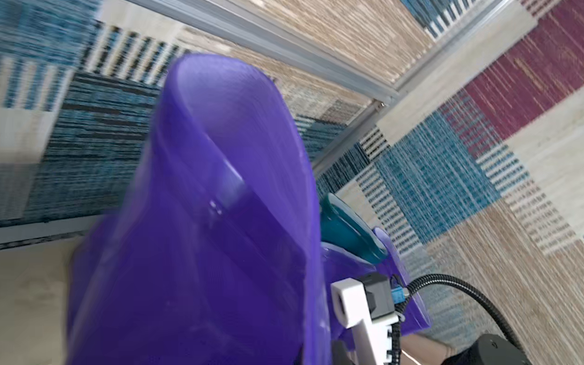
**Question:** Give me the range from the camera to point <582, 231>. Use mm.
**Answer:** I'd estimate 493 mm.

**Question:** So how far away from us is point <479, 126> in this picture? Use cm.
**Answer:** Depth: 59.3 cm.

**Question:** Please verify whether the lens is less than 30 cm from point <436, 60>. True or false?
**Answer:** False.

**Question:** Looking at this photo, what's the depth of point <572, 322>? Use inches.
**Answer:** It's 20.0 in away.

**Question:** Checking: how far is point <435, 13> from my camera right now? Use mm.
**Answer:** About 522 mm from the camera.

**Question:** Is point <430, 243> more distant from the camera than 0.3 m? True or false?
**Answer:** True.

